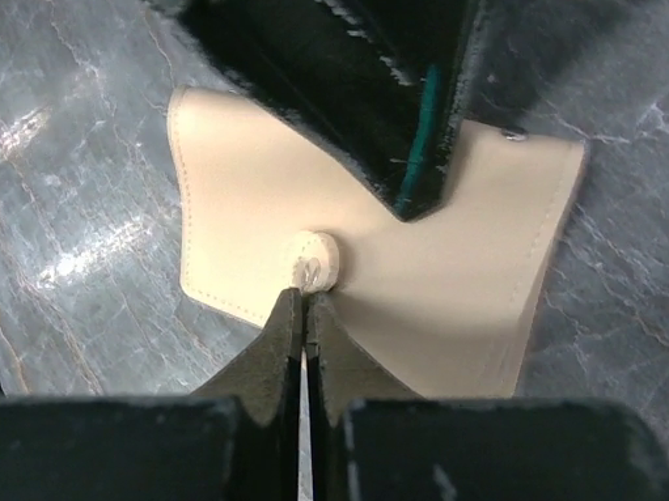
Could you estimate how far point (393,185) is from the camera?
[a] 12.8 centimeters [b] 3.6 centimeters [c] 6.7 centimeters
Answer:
a
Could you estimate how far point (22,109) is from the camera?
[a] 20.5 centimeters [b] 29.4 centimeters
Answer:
a
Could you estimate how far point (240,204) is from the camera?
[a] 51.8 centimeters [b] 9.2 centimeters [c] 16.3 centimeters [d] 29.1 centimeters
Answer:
c
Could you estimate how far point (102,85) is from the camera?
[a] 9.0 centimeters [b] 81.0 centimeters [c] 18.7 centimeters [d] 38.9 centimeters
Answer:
c
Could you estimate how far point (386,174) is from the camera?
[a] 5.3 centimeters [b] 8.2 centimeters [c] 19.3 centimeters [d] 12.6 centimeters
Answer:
d
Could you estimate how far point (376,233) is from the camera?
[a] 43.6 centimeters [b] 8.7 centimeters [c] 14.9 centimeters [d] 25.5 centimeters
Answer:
c
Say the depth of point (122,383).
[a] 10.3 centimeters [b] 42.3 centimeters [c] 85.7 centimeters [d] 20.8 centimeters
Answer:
d
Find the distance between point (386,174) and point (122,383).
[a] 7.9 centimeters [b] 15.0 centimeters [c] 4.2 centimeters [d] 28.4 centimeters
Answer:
b
